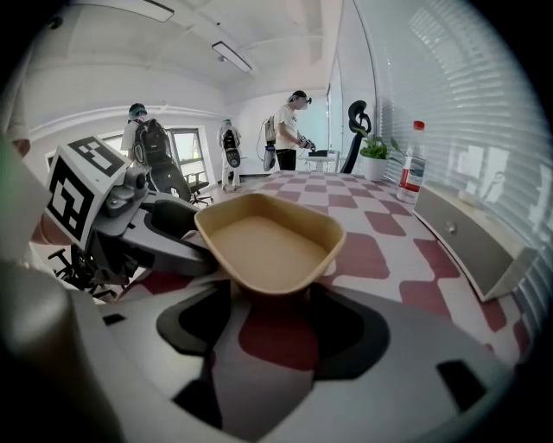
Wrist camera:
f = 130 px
foreground pick, the spot at (299, 158) vs the spot at (214, 124): spot at (299, 158)
the spot at (242, 140) camera distance (m): 3.75
deeper object, the spot at (249, 328) vs the spot at (371, 215): spot at (371, 215)
the spot at (254, 189) depth value (m): 0.40
the spot at (249, 328) → the spot at (214, 124) length (m): 4.71
the spot at (279, 154) distance to camera (m): 1.69
